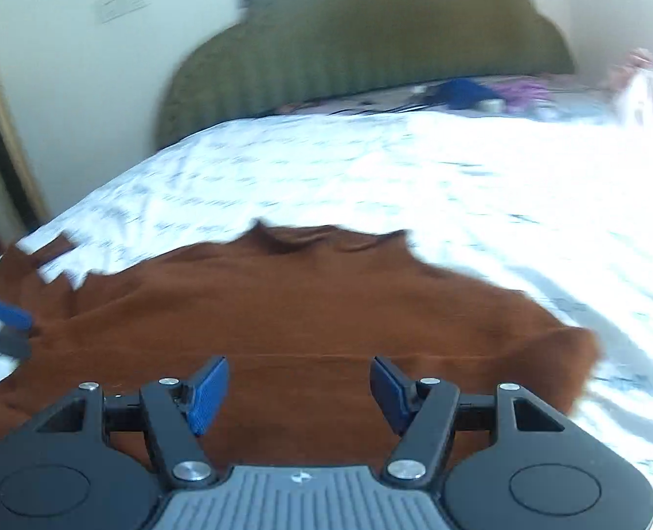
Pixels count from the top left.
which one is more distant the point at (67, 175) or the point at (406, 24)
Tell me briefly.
The point at (406, 24), by depth.
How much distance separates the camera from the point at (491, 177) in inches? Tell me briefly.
The depth is 16.4 in.
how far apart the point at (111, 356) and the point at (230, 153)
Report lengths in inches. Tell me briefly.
About 18.4 in.
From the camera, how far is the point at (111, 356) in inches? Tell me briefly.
Approximately 9.5 in.
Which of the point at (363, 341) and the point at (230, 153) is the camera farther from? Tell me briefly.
The point at (230, 153) is more distant.
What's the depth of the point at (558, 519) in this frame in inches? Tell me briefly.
Its depth is about 1.5 in.
